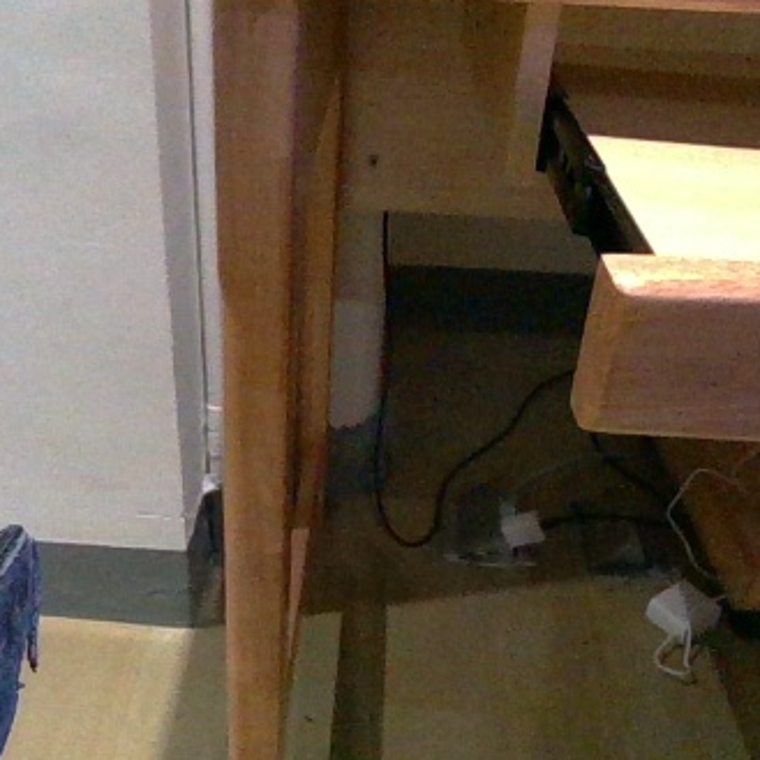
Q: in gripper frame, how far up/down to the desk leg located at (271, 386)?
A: 0.187 m down
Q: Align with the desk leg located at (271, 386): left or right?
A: left
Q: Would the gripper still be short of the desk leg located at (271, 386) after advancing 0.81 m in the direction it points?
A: No
